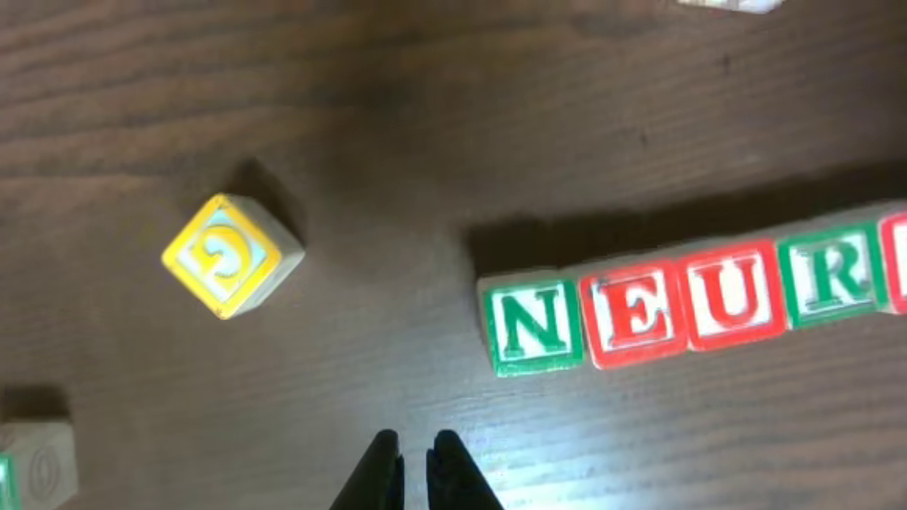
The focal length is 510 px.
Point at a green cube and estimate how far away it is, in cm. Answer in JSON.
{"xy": [832, 258], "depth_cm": 15.1}
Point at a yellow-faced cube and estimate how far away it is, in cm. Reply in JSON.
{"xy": [231, 255], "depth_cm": 16.3}
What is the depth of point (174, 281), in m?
0.197
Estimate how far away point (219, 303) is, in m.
0.165
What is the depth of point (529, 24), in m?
0.180
